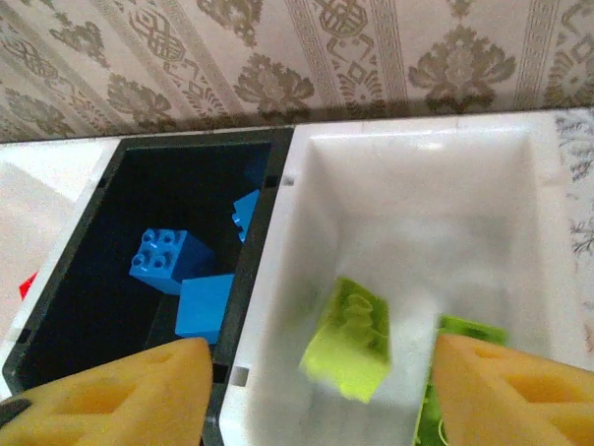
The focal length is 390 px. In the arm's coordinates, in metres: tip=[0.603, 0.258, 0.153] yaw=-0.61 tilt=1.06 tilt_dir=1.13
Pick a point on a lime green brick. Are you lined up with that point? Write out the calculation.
Lime green brick: pixel (349, 339)
Spot straight below the gripper: (395, 411)
Offset right in the picture ≈ -0.007 m
Offset up in the picture ≈ 0.021 m
Picture right, in the arm's axes = (cos(yaw), sin(yaw)) = (cos(-0.61), sin(-0.61)) = (0.820, -0.573)
Picture up, in the arm's axes = (-sin(yaw), cos(yaw)) = (0.573, 0.820)
Move = offset right * picture right + offset up * picture up = -0.007 * (0.820, -0.573) + 0.021 * (0.573, 0.820) = (0.006, 0.021) m
New position = tip + move = (0.603, 0.258) + (0.006, 0.021) = (0.609, 0.279) m
Distance to move = sqrt(0.006^2 + 0.021^2) = 0.022 m
Lined up (within 0.02 m)? 0.022 >= 0.02, so no
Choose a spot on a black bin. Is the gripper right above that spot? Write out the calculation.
Black bin: pixel (148, 200)
Spot straight below the gripper: (395, 411)
Offset right in the picture ≈ -0.137 m
Offset up in the picture ≈ 0.125 m
Picture right, in the arm's axes = (cos(yaw), sin(yaw)) = (cos(-0.61), sin(-0.61)) = (0.820, -0.573)
Picture up, in the arm's axes = (-sin(yaw), cos(yaw)) = (0.573, 0.820)
Move = offset right * picture right + offset up * picture up = -0.137 * (0.820, -0.573) + 0.125 * (0.573, 0.820) = (-0.041, 0.181) m
New position = tip + move = (0.603, 0.258) + (-0.041, 0.181) = (0.562, 0.439) m
Distance to move = sqrt((-0.041)^2 + 0.181^2) = 0.186 m
Lined up (within 0.02 m)? 0.186 >= 0.02, so no
